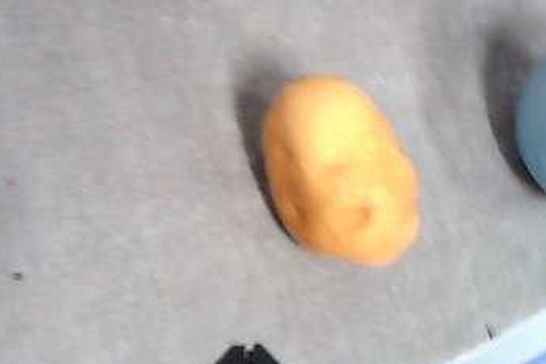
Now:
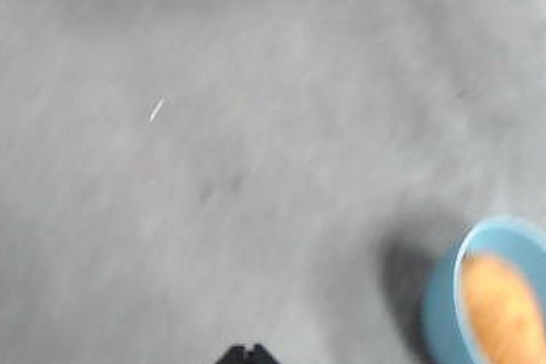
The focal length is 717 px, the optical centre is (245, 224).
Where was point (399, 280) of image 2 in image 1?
[498, 71]
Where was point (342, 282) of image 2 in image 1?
[445, 51]
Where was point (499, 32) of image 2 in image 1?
out of view
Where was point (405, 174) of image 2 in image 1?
out of view
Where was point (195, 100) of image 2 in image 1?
out of view
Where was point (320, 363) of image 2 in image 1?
[409, 114]
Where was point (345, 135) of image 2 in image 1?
out of view
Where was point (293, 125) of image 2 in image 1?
out of view
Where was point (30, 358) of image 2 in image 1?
out of view
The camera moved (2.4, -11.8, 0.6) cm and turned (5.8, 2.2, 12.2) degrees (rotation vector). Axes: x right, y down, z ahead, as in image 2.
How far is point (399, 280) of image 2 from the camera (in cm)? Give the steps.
In image 1: (498, 71)
Lens distortion: small
With the camera's turn undone = (498, 71) rotated by (-5.8, -2.2, -12.2) degrees = (434, 101)
Shift in y = 101 - 280 = -179 px
Pixels from centre = 101 - 224 = -123 px
Depth = (focal length * move down - pixels from centre * move ahead) / shift = (717 * (-11.8) - (-123) * 0.6) / (-179) = (-8460.6 - (-73.8)) / (-179) = -8386.8 / (-179) = 46.9 cm
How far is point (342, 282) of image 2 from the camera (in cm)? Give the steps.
In image 1: (445, 51)
Lens distortion: small
With the camera's turn undone = (445, 51) rotated by (-5.8, -2.2, -12.2) degrees = (380, 93)
Shift in y = 93 - 282 = -189 px
Pixels from centre = 93 - 224 = -131 px
Depth = (focal length * move down - pixels from centre * move ahead) / shift = (717 * (-11.8) - (-131) * 0.6) / (-189) = (-8460.6 - (-78.6)) / (-189) = -8382 / (-189) = 44.3 cm
